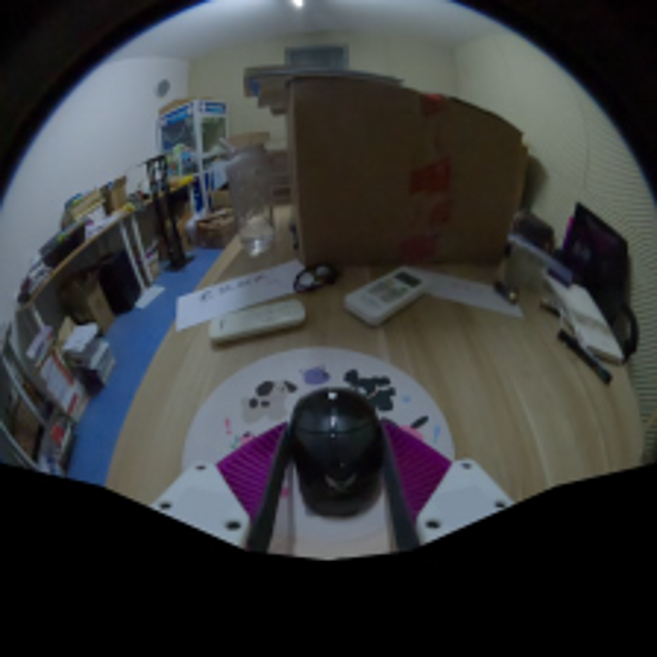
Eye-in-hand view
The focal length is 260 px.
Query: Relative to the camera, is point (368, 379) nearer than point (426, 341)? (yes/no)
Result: Yes
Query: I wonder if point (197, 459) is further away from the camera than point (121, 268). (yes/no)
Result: No
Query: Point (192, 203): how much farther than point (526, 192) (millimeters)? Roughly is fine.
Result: 1031mm
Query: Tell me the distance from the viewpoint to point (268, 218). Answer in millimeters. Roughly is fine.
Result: 457mm
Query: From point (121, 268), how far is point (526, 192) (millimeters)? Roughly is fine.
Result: 3428mm
